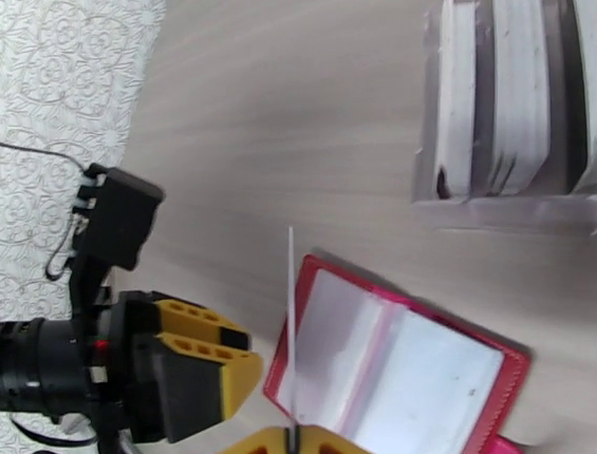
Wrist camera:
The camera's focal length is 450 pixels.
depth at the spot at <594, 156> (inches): 4
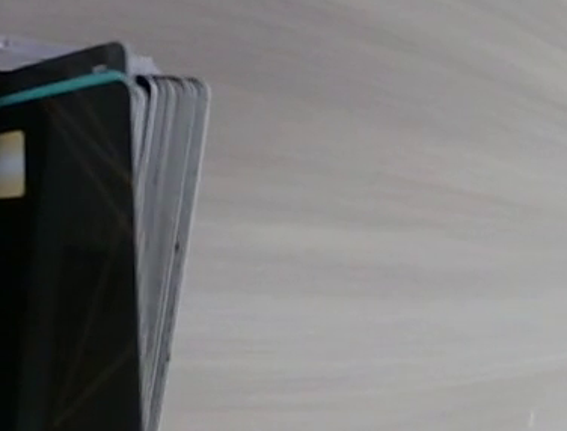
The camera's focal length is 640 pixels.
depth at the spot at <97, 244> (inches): 3
